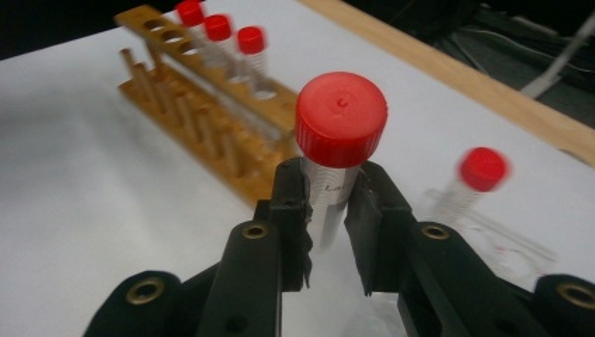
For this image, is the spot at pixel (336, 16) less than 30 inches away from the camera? yes
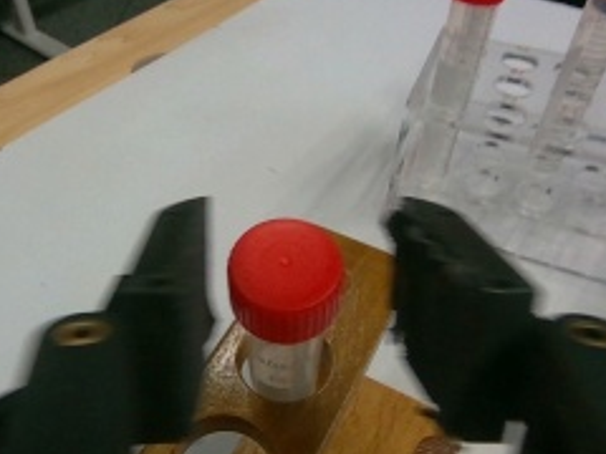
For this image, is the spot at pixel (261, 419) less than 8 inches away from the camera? yes
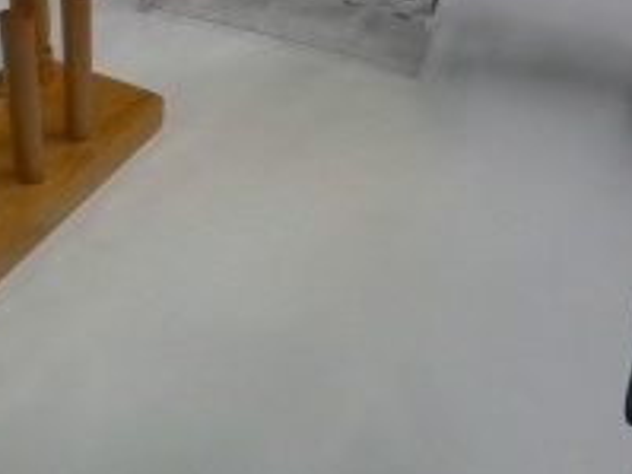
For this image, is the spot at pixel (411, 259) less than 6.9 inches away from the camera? no
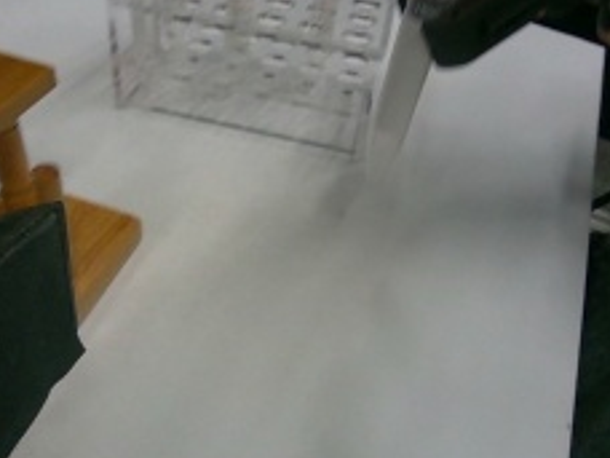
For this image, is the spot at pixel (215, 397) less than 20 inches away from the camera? yes
